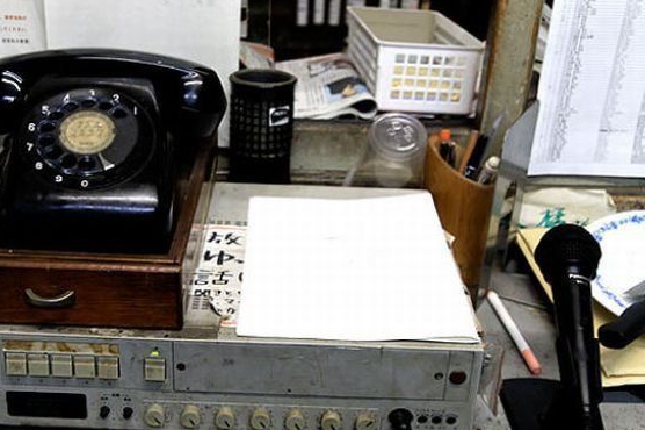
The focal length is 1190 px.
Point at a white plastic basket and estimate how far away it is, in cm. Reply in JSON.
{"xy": [414, 59], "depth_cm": 122.9}
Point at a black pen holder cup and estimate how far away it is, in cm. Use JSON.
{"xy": [261, 126], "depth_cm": 116.3}
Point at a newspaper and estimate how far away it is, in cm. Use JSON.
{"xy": [328, 88], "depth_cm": 129.7}
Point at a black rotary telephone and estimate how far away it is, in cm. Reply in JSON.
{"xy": [75, 151], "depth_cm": 97.4}
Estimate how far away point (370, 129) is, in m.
1.211
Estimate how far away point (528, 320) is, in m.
1.160
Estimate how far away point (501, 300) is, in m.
1.190
